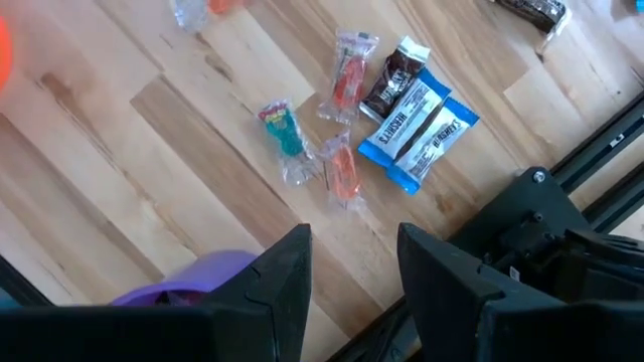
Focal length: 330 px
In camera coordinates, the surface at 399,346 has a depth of 10.9in.
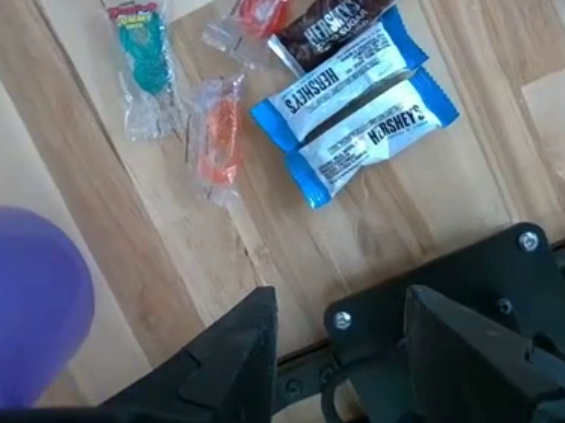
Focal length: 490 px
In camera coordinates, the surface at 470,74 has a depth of 10.4in.
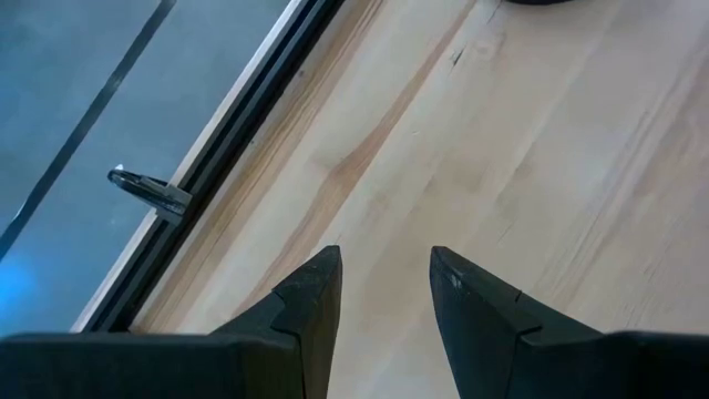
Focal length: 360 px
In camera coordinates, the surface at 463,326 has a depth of 3.2in.
